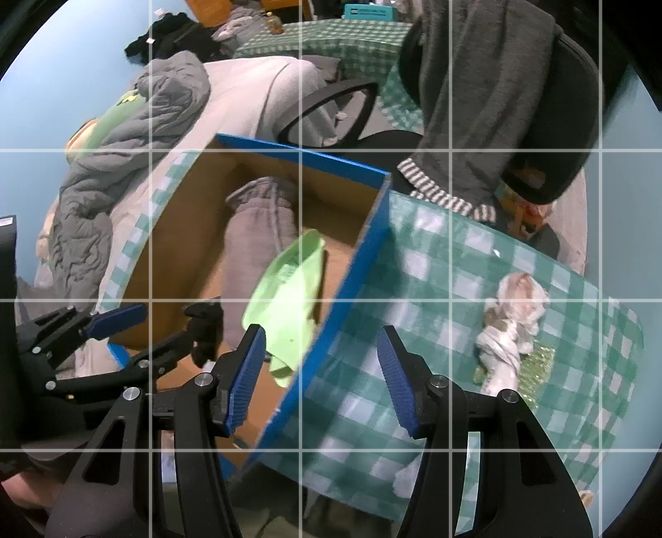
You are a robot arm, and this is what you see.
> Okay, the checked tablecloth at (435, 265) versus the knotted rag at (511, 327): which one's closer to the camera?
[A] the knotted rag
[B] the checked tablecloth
A
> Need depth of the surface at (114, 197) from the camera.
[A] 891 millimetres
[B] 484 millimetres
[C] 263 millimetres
A
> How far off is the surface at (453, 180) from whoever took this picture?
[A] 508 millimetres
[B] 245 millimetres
A
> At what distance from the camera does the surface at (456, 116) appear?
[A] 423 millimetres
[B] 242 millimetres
A
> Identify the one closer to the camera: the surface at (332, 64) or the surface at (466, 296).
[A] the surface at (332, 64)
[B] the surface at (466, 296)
B
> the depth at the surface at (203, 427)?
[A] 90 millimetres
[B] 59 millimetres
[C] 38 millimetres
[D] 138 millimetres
B
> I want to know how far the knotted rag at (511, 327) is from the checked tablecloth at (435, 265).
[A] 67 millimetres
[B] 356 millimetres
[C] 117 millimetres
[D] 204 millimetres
C
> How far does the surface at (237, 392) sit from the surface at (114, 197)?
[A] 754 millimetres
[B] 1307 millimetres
B
